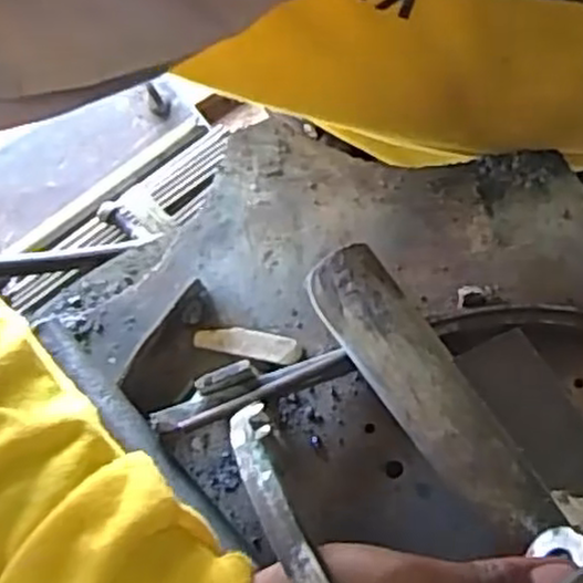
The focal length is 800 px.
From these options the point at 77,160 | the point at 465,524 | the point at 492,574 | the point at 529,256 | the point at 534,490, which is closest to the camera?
the point at 492,574

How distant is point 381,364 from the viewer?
0.298 m

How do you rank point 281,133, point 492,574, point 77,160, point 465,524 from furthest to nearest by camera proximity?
point 77,160 → point 281,133 → point 465,524 → point 492,574

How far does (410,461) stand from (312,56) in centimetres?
16.4

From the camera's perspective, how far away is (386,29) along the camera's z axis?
27.2cm

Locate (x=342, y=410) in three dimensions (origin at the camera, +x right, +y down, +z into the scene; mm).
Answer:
(22, 52, 343)

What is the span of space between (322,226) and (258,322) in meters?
0.053

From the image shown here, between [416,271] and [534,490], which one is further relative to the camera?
[416,271]

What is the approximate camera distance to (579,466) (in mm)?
225

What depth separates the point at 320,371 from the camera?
1.075 feet

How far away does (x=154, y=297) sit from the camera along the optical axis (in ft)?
1.220

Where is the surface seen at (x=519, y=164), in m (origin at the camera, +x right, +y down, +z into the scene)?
(0.102, -0.057, 0.356)

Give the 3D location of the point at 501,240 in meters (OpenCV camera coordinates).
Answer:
(0.094, -0.023, 0.352)

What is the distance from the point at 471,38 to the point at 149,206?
469 millimetres

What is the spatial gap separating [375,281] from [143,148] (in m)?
0.493

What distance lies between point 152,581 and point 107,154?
23.49 inches

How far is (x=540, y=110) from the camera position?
302 mm

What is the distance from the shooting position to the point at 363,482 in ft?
1.092

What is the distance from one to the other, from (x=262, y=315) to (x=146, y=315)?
53 mm

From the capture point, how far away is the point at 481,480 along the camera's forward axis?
276 millimetres

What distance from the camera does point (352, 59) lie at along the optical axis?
11.26 inches

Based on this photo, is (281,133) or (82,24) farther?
(281,133)

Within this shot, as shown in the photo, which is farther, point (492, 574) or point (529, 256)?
point (529, 256)
